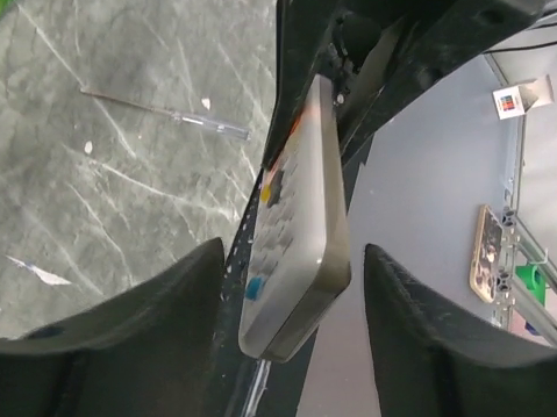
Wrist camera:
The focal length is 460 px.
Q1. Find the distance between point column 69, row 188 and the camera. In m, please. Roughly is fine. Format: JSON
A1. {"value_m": 0.30}

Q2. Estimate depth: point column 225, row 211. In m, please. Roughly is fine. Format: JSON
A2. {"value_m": 0.38}

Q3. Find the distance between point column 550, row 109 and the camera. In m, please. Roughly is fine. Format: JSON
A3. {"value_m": 0.87}

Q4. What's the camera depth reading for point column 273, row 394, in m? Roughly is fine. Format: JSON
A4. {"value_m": 0.39}

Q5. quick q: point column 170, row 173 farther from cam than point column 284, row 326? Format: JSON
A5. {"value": true}

